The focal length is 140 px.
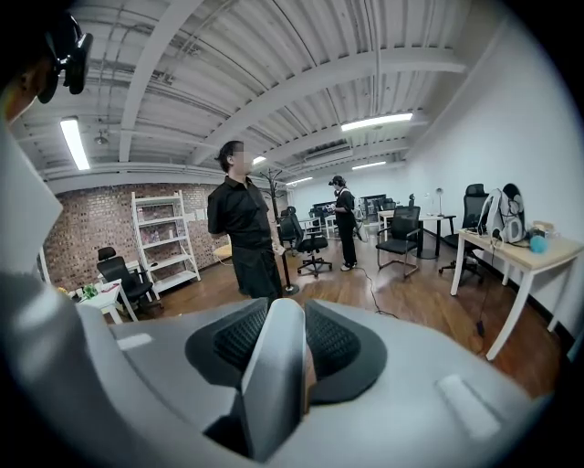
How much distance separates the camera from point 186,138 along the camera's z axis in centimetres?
212.3

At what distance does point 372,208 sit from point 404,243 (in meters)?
4.372

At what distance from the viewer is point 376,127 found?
7.366 ft

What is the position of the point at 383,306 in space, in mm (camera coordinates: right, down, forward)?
(1044, 834, 1209)

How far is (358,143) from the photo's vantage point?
3.628m

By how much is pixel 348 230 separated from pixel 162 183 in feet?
13.528

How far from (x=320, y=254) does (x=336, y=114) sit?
3.157m

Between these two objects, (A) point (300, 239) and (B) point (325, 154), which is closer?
(A) point (300, 239)

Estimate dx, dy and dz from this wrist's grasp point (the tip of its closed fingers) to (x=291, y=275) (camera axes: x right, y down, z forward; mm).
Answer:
(72, 779, 2342)

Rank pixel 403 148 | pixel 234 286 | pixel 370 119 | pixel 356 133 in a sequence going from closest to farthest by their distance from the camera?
pixel 370 119
pixel 234 286
pixel 356 133
pixel 403 148

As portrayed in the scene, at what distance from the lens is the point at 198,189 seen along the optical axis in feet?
11.031

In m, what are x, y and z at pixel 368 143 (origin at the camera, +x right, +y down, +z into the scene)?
(2.616, -2.812, 3.685)

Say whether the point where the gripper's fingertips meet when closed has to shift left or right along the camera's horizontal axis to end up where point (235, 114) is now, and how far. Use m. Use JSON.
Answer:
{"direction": "left", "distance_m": 0.880}

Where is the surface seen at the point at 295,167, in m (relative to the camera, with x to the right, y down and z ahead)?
(0.262, -2.269, 4.743)

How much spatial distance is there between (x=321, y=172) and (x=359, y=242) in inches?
130.40

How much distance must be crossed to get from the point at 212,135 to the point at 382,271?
3.949m

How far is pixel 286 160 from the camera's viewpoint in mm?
4421

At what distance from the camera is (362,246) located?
3289 millimetres

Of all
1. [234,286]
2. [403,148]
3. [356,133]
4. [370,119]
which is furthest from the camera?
[403,148]

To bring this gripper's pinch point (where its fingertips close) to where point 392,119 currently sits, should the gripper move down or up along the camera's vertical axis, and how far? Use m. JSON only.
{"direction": "up", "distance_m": 1.792}

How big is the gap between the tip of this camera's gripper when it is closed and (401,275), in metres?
2.366

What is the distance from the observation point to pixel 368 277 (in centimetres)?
185.9

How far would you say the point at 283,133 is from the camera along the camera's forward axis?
9.469ft

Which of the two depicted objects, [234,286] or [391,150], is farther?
[391,150]

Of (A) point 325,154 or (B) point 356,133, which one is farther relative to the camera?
(A) point 325,154

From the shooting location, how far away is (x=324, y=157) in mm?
3791

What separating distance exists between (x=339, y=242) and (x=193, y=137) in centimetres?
455.8
